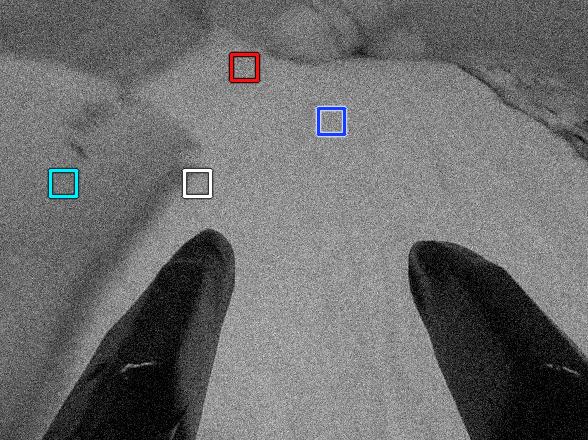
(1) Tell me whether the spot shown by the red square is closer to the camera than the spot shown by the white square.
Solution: No
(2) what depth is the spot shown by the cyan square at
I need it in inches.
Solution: Approximately 9.6 inches
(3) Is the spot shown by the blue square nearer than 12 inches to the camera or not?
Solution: No
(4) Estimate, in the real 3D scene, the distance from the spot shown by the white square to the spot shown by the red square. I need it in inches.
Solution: Approximately 19.6 inches
